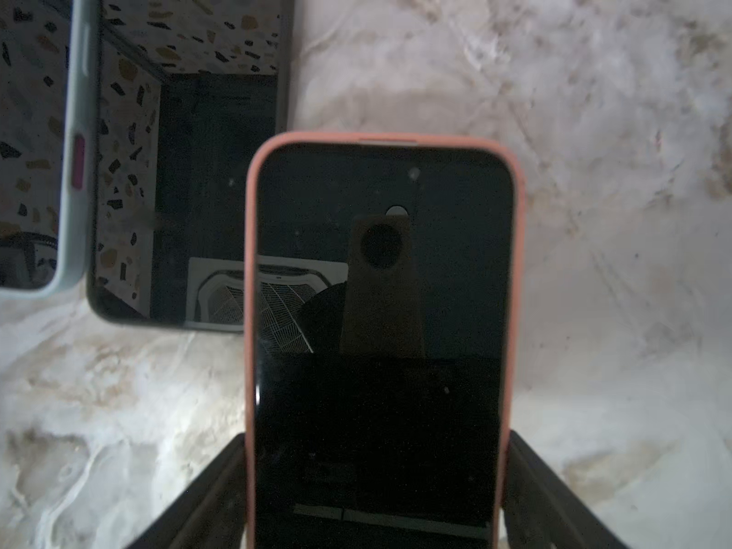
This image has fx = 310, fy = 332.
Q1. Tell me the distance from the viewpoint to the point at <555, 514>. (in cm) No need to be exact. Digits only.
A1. 6

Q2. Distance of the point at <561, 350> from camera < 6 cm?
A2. no

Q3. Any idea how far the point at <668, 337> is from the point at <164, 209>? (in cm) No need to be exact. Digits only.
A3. 23

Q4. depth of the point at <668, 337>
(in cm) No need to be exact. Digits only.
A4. 14

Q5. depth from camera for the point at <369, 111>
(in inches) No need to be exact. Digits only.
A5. 5

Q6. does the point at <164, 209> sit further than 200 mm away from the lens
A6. no

